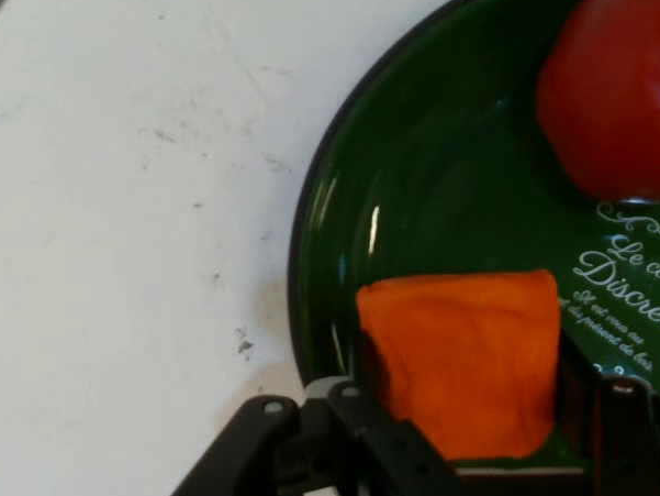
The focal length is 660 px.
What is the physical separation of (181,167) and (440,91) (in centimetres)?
11.1

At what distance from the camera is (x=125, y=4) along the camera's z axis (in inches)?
11.62

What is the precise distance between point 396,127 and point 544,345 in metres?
0.108

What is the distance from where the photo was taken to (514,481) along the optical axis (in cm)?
11.0

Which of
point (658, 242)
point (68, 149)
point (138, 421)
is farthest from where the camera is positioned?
point (68, 149)

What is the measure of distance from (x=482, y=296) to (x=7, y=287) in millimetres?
211

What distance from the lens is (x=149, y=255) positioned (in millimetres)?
276

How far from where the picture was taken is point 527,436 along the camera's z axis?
0.169m

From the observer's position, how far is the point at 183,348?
267 mm

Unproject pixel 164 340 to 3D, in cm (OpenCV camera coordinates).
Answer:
(-6.7, 3.7, 26.9)

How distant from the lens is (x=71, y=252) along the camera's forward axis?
28.3 cm

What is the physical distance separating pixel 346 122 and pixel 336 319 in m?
0.071

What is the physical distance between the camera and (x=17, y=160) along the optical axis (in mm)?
294

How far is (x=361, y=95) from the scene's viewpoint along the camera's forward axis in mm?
237

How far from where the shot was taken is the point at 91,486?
26.6 cm

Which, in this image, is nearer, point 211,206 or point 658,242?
point 658,242

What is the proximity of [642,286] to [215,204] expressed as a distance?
6.49 inches

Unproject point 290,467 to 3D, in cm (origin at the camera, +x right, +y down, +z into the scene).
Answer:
(-0.8, 4.2, 12.8)

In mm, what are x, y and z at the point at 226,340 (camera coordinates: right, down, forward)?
(-41, 37, 264)

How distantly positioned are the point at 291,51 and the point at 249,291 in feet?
0.332

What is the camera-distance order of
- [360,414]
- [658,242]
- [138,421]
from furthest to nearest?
[138,421], [658,242], [360,414]

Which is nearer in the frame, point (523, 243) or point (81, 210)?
point (523, 243)

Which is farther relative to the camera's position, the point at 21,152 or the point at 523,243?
the point at 21,152
